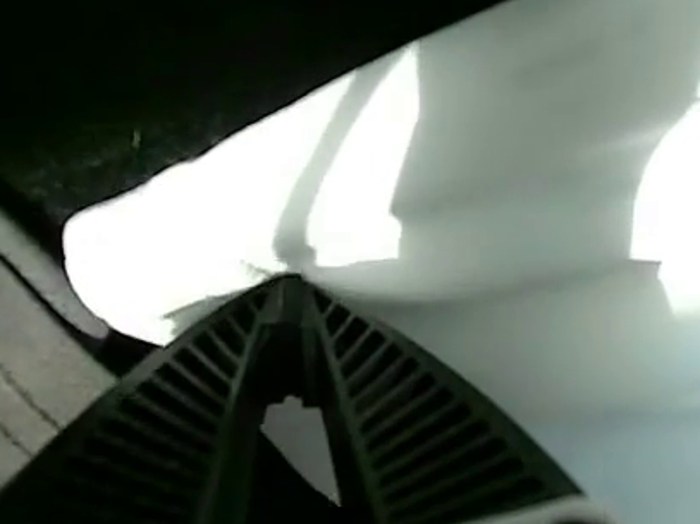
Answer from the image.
front-most of point (676,497), point (105,124) ... Point (105,124)
point (515,186) depth value ... 12.7 cm
distance camera to point (418,93) ... 11.7 cm
distance from point (666,129) to point (601,73) ... 1.6 cm
point (666,129) distance from lens ... 12.5 cm
point (601,73) z-depth ... 11.9 cm
distance camera to point (226,188) ... 12.2 cm
